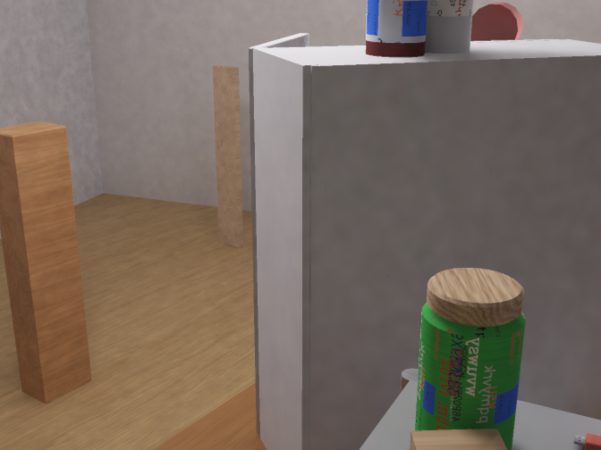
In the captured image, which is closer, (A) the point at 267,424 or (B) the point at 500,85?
(B) the point at 500,85

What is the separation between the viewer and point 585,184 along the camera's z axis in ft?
2.882

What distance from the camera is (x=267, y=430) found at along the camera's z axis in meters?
0.993

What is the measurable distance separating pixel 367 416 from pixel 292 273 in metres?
0.197

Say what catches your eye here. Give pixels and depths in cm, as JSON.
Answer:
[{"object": "jar", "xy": [470, 352], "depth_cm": 43.8}]

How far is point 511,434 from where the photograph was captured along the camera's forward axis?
47.0 centimetres

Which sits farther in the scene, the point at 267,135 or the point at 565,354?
the point at 565,354

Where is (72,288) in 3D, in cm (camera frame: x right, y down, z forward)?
(-74.9, 21.1, 251.7)

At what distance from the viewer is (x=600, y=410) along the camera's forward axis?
3.309 ft

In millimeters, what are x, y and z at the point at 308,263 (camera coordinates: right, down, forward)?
(8, 41, 787)

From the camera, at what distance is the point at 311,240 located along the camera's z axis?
30.55 inches

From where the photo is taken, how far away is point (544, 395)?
0.963 m

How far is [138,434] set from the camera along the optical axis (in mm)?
2361

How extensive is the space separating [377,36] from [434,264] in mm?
257

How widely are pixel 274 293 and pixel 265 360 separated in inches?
4.63

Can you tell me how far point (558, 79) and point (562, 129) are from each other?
0.191ft

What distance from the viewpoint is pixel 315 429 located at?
33.55 inches
